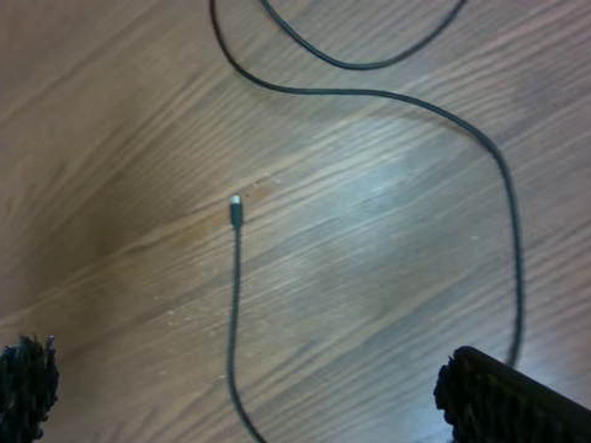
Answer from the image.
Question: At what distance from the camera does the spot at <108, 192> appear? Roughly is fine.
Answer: Approximately 16 in

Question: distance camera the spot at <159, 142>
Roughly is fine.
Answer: Approximately 16 in

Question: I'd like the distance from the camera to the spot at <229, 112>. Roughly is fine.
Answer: Approximately 15 in

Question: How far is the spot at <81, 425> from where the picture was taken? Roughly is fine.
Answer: Approximately 16 in

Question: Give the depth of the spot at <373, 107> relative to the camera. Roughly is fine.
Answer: Approximately 14 in

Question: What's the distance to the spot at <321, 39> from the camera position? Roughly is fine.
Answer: Approximately 15 in

